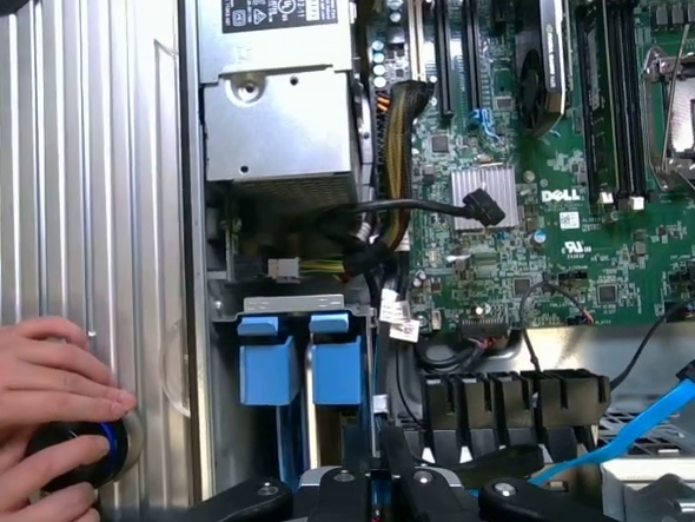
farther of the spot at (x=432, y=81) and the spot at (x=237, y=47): The spot at (x=432, y=81)
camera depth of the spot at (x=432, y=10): 0.343 metres
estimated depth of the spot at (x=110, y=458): 0.334 metres
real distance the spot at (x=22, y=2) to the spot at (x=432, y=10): 0.345 metres
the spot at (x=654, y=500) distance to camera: 0.217 metres
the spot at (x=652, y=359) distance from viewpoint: 0.340 metres
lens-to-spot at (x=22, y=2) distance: 0.389 metres
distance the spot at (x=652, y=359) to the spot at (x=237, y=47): 0.347 metres
